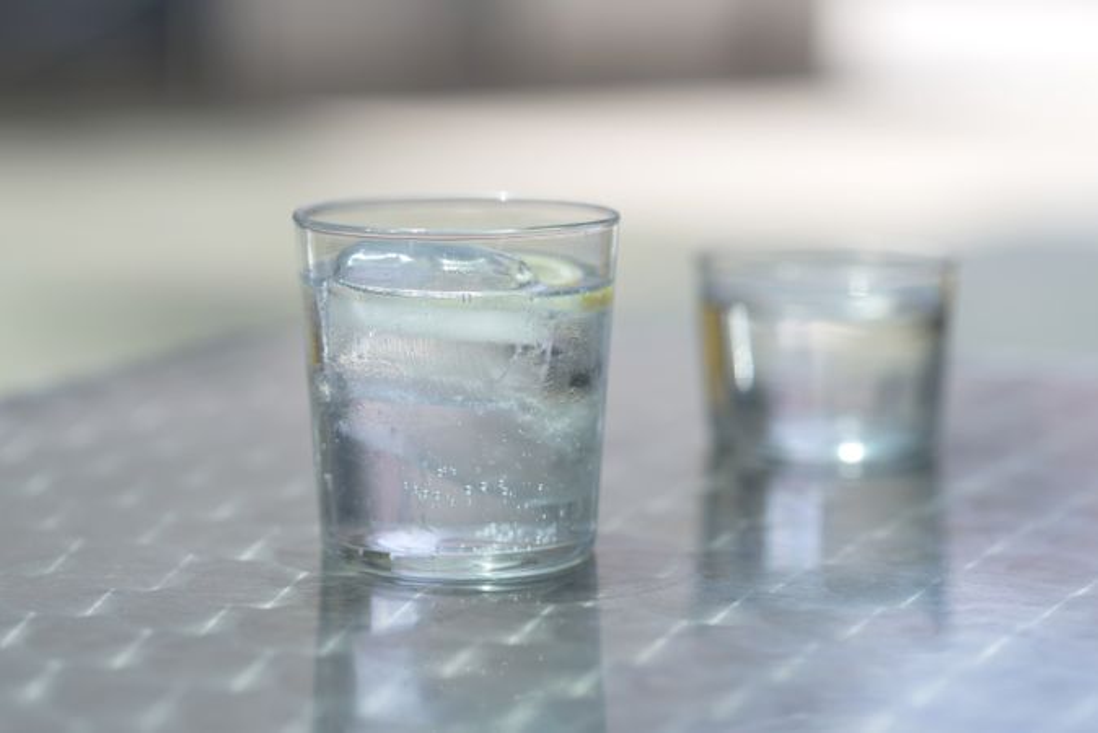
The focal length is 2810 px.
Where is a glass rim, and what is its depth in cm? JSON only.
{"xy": [502, 199], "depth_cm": 77.5}
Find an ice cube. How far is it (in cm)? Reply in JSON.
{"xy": [434, 295], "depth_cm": 71.1}
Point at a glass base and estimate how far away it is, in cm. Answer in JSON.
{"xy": [465, 566], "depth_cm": 71.9}
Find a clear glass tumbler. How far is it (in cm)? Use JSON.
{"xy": [456, 380], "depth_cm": 71.3}
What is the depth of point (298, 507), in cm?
81.4
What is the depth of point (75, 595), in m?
0.712
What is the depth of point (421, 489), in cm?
71.5
